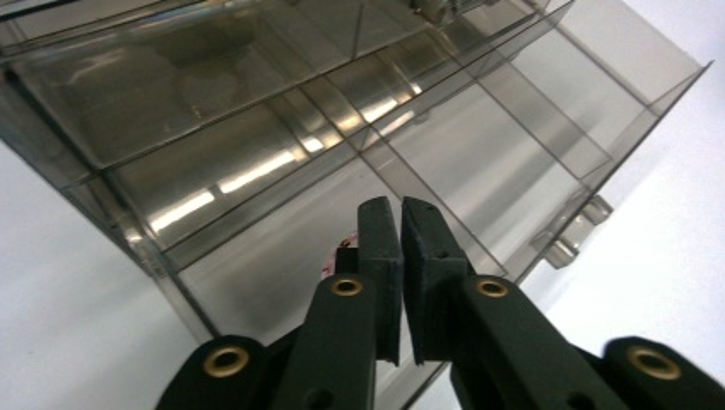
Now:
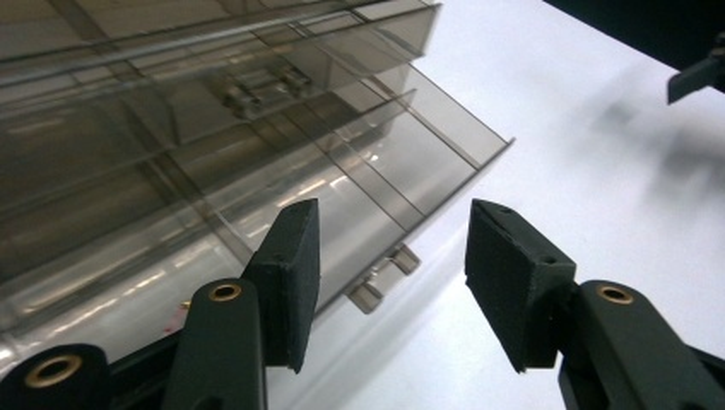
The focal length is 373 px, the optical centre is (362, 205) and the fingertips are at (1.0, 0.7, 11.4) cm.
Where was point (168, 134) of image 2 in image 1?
[349, 41]
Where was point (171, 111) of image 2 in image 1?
[361, 10]
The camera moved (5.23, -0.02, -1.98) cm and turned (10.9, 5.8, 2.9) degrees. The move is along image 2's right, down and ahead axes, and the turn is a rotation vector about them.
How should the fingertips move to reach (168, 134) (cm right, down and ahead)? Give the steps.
Same point in image 1: (349, 41)
Lens distortion: small
Without the rotation = (349, 41) rotated by (-10.9, -5.8, -2.9) degrees = (307, 121)
Shift in x = 307 - 168 = 139 px
Pixels from centre = 307 - 362 = -55 px
Depth = (focal length × move right - pixels from centre × move ahead) / shift = (373 × 5.23 - (-55) × (-1.98)) / 139 = (1950.79 - 108.9) / 139 = 1841.89 / 139 = 13.3 cm
Right of the camera = (x - centre x) × depth / focal length = (168 - 362) × 13.3 / 373 = -6.9 cm
Down from the camera = (y - centre y) × depth / focal length = (134 - 205) × 13.3 / 373 = -2.5 cm
From the fingertips = (right, down, depth) - fingertips = (-6.9, -2.5, 13.3) - (1.0, 0.7, 11.4) = (-7.9, -3.2, 1.9) cm
Between the fingers? no
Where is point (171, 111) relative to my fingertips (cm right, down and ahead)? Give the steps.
Same point in image 1: (361, 10)
Lens distortion: small
Without the rotation = (361, 10) rotated by (-10.9, -5.8, -2.9) degrees = (317, 93)
Shift in x = 317 - 171 = 146 px
Pixels from centre = 317 - 362 = -45 px
Depth = (focal length × move right - pixels from centre × move ahead) / shift = (373 × 5.23 - (-45) × (-1.98)) / 146 = (1950.79 - 89.1) / 146 = 1861.69 / 146 = 12.8 cm
Right of the camera = (x - centre x) × depth / focal length = (171 - 362) × 12.8 / 373 = -6.6 cm
Down from the camera = (y - centre y) × depth / focal length = (111 - 205) × 12.8 / 373 = -3.2 cm
From the fingertips = (right, down, depth) - fingertips = (-6.6, -3.2, 12.8) - (1.0, 0.7, 11.4) = (-7.6, -3.9, 1.4) cm
Between the fingers? no
